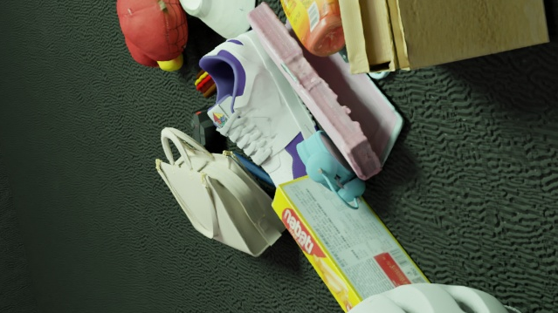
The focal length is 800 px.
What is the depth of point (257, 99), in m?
0.979
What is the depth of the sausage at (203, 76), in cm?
115.4
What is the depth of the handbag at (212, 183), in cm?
115.2
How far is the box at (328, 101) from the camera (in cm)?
92.9
